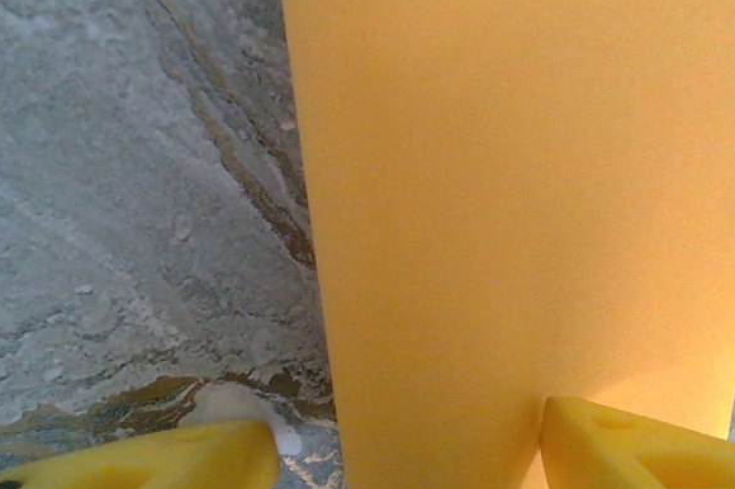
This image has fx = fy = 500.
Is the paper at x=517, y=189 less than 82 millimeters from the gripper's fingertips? yes
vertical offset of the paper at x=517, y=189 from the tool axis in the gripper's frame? 44 millimeters up
